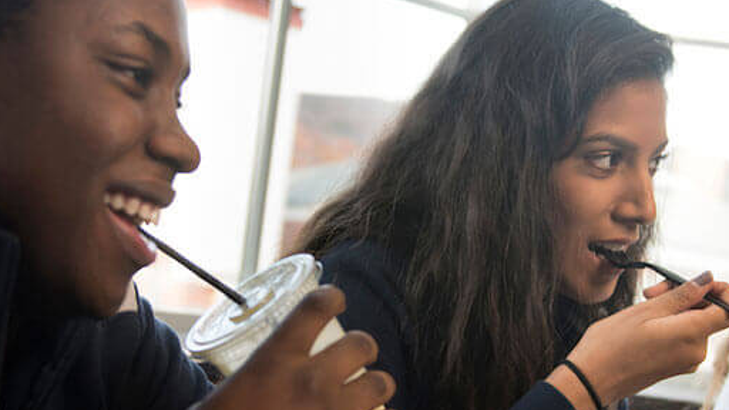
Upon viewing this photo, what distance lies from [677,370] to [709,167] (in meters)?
1.95

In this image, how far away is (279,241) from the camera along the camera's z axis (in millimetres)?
2617

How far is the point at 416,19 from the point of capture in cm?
292

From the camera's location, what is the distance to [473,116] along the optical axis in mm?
1598

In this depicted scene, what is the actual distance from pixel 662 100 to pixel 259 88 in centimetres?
124

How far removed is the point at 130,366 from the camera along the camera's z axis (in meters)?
1.11

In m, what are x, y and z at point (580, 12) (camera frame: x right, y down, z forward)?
(0.36, -0.32, 1.62)

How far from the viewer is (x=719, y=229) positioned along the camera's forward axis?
10.5ft

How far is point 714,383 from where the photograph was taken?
92.7 inches

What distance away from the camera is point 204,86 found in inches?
97.6

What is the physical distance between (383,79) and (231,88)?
0.52 m

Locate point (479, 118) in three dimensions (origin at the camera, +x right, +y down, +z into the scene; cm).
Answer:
(19, -14, 159)

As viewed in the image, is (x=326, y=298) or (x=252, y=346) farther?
(x=252, y=346)

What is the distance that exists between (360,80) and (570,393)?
5.46ft

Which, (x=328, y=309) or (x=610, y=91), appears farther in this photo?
(x=610, y=91)

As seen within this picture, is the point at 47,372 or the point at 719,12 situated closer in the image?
the point at 47,372

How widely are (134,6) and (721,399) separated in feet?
5.48

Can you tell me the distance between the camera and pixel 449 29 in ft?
9.85

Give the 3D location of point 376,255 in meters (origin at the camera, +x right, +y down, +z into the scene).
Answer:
(0.02, 0.08, 1.47)

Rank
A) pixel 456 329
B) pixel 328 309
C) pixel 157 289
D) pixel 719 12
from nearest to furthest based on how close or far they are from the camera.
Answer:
pixel 328 309 → pixel 456 329 → pixel 157 289 → pixel 719 12

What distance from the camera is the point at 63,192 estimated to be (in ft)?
2.72

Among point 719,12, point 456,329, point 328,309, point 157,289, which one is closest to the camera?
point 328,309

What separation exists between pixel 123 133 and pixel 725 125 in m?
2.71
